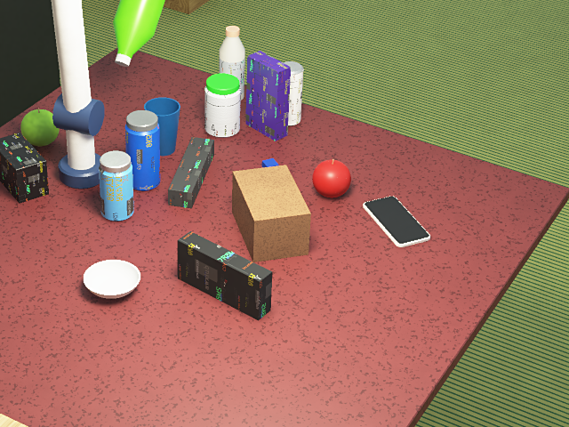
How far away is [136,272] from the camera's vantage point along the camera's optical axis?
2290 millimetres

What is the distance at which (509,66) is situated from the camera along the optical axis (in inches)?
180.91

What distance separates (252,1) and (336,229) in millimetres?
2626

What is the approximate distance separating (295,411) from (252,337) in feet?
0.624

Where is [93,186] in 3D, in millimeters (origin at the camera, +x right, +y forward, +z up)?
(-379, 2539, 54)

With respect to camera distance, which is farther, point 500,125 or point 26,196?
point 500,125

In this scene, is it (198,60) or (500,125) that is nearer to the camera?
(500,125)

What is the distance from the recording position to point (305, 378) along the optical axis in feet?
6.943

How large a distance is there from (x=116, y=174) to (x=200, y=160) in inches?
9.17

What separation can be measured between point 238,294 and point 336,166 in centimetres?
40.8

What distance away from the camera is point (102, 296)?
88.13 inches

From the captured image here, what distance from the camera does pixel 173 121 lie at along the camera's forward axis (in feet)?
8.527

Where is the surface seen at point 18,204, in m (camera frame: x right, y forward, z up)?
(-0.517, 2.486, 0.018)

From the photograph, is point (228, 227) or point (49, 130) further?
point (49, 130)

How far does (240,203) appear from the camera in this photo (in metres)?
2.405

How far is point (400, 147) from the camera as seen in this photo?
271.0 cm

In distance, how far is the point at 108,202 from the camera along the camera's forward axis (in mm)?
2423
